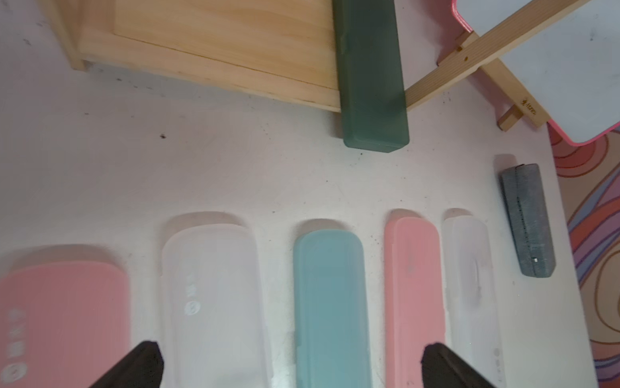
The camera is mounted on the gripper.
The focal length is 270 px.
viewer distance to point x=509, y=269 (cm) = 42.5
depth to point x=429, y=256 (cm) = 32.3
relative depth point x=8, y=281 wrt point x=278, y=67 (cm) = -11.1
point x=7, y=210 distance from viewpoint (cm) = 16.5
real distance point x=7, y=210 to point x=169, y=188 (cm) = 9.9
